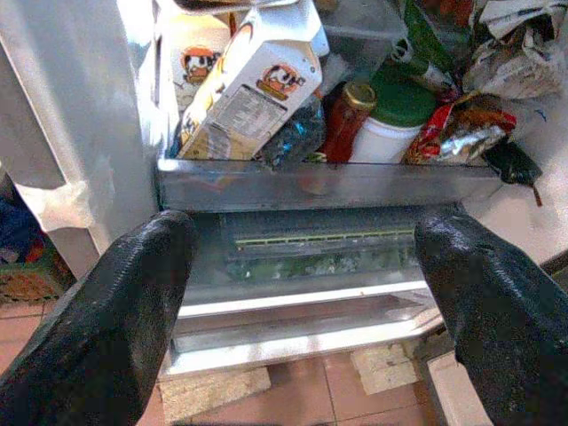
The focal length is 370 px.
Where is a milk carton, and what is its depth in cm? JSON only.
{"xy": [267, 71], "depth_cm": 30.4}
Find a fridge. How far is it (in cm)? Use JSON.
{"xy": [303, 272], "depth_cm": 45.9}
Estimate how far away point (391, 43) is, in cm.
36.1
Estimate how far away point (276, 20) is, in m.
0.29
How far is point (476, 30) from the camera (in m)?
0.40
